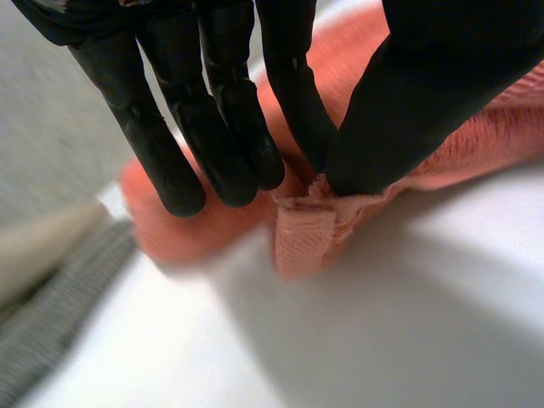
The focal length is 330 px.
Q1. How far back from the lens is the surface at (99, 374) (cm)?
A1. It's roughly 18.2 centimeters from the lens.

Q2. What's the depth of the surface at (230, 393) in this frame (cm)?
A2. Around 13.2 centimeters.

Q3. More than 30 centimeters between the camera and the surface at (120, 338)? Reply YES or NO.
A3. NO.

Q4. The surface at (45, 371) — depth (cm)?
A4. I'd say 20.2 centimeters.

